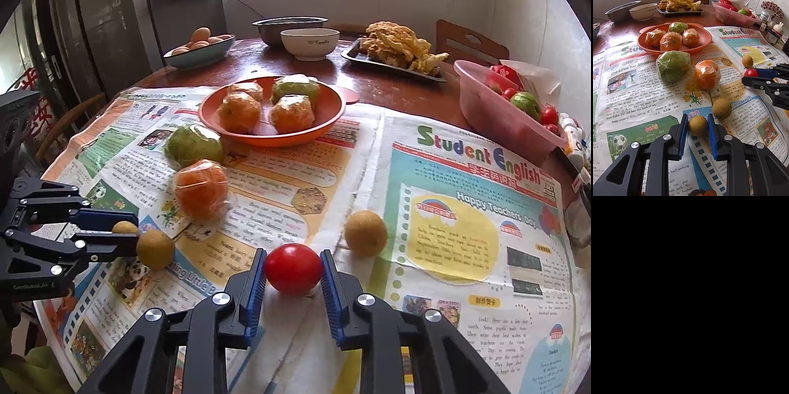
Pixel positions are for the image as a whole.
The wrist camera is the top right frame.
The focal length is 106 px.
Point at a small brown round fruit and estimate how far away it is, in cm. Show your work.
Location: (698, 125)
Edge pixels: (698, 115), (698, 136)
Apparent size = 136 - 115 = 21 px
True size ≈ 2.3 cm
Distance from the camera = focal length * true size / apparent size = 106 * 2.3 / 21 = 11.6 cm
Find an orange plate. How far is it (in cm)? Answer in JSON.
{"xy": [642, 42], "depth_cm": 17.4}
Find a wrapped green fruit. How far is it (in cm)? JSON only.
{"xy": [673, 66], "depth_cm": 13.1}
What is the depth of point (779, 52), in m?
0.310
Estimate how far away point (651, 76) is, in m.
0.157
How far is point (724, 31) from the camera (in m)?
0.286
